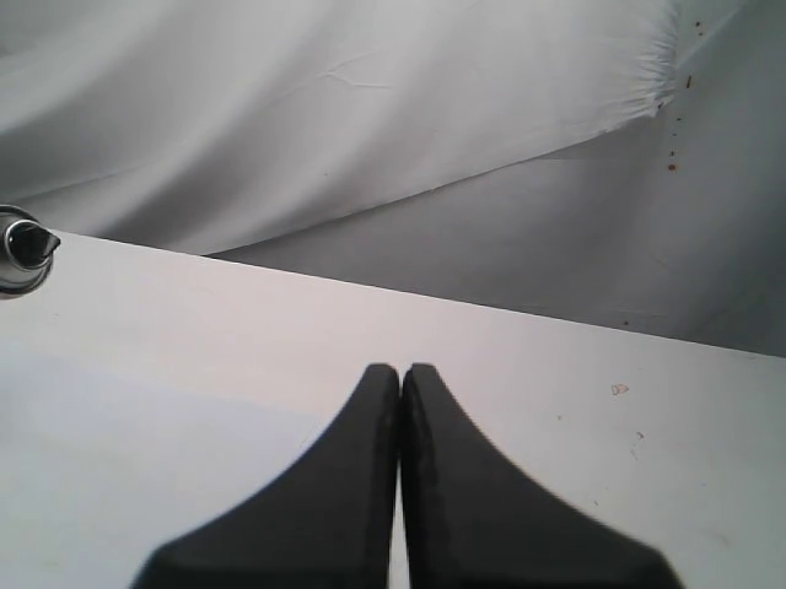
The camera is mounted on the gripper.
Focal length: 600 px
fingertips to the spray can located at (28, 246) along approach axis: 0.277m
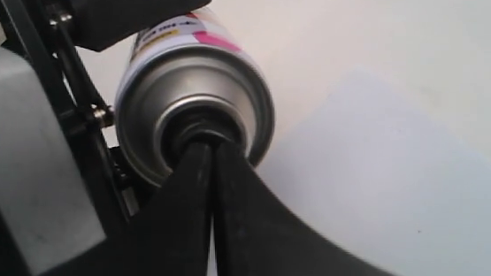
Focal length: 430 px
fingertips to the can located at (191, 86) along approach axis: 0.034m
